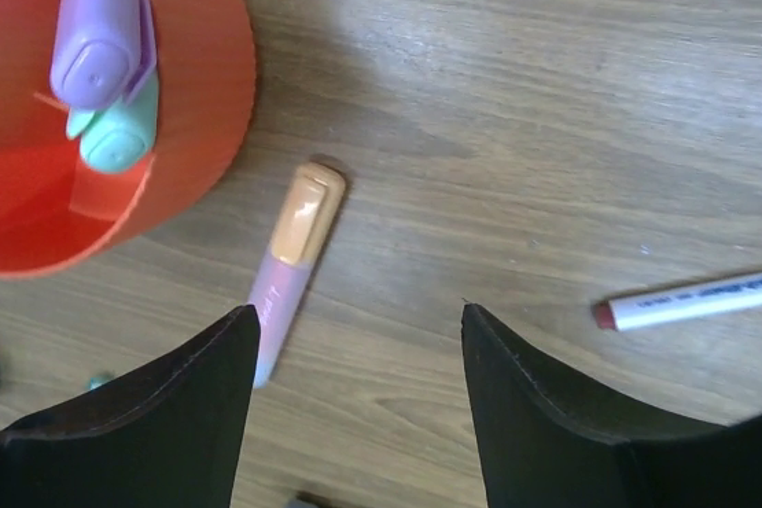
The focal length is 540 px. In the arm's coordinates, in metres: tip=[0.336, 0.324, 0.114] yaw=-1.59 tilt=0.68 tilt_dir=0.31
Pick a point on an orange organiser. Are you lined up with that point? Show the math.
Orange organiser: at (24, 210)
Spot straight below the gripper: (422, 241)
Offset right in the picture: about -0.152 m
Offset up in the picture: about 0.020 m
Picture right, in the arm's axes = (cos(yaw), sin(yaw)) = (cos(-1.59), sin(-1.59)) = (-0.019, -1.000)
Picture up, in the arm's axes = (-sin(yaw), cos(yaw)) = (1.000, -0.019)
Move = offset right * picture right + offset up * picture up = -0.152 * (-0.019, -1.000) + 0.020 * (1.000, -0.019) = (0.023, 0.152) m
New position = tip + move = (0.336, 0.324) + (0.023, 0.152) = (0.359, 0.476) m
Length of the move = sqrt(0.023^2 + 0.152^2) = 0.154 m
Lined up (within 0.02 m)? 0.154 >= 0.02, so no
